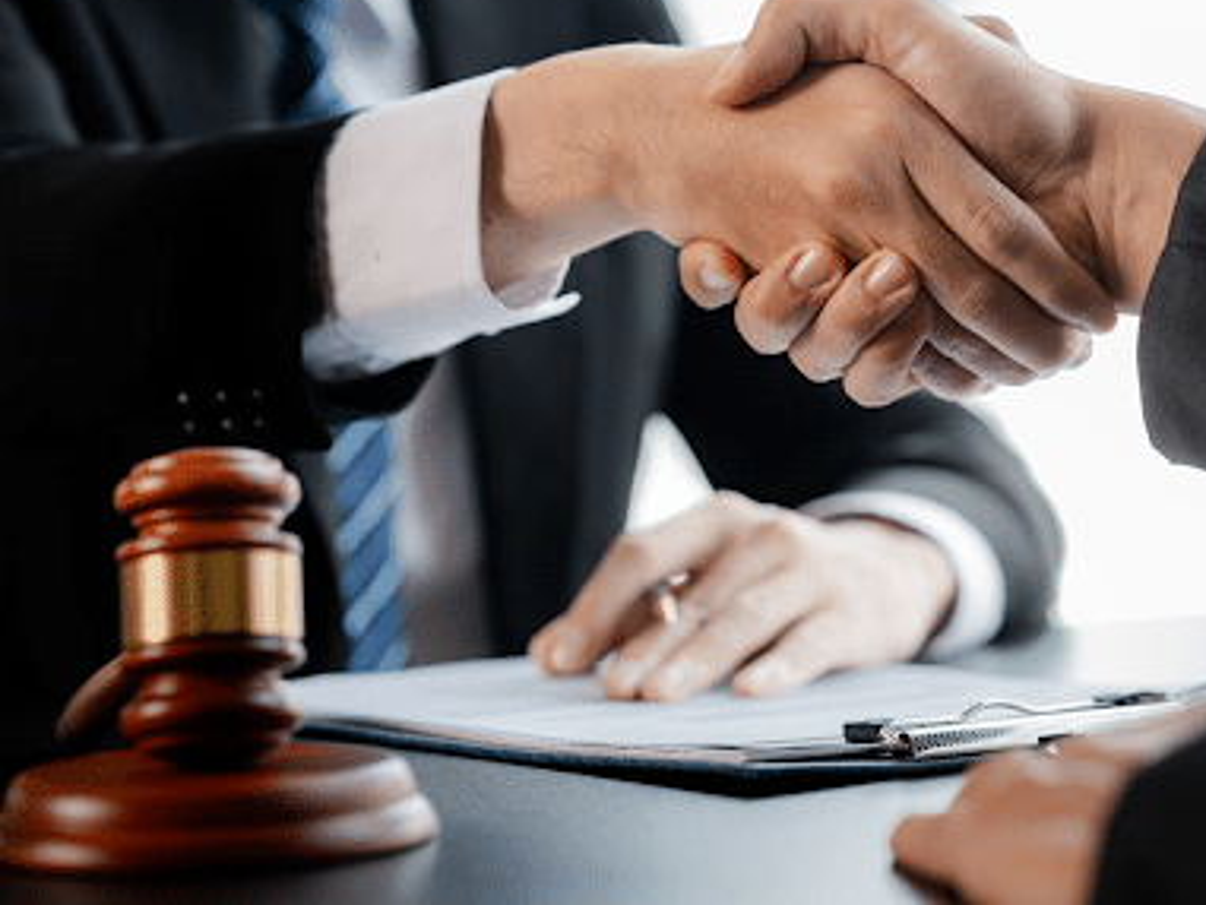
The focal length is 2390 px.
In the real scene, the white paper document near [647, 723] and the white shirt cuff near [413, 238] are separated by 25.8 cm, point to point.
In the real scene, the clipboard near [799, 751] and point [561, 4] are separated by 66.6 cm, point to point.
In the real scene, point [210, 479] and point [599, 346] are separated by 62.3 cm, point to point.
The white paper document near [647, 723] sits 72.0 cm from the camera.
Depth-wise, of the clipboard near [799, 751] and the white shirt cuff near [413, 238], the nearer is the clipboard.
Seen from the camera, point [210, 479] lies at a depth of 56.9 cm.
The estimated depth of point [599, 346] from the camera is 119.0 cm.
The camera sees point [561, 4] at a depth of 123.7 cm.
